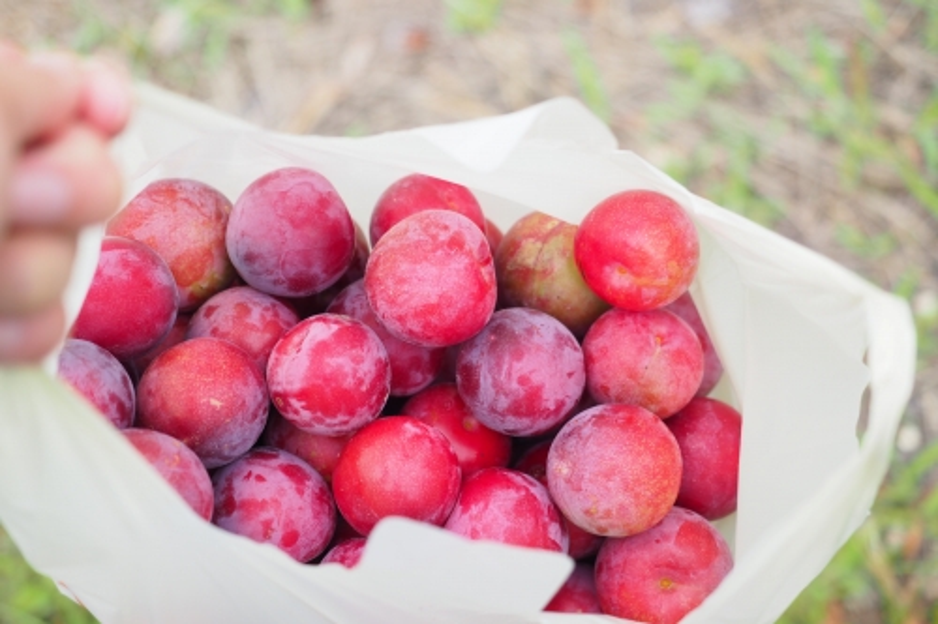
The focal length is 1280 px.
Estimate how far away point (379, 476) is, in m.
0.420
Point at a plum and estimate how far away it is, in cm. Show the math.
Location: (432, 280)
Edges: (430, 210), (434, 345)
Span in pixels = √((434 - 430)² + (345 - 210)²) = 135 px
Real span ≈ 4.5 cm
Distance = focal length · real span / span in pixels = 1280 · 4.5 / 135 = 42.7 cm
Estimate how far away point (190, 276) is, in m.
0.471
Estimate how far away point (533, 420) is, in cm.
44.2
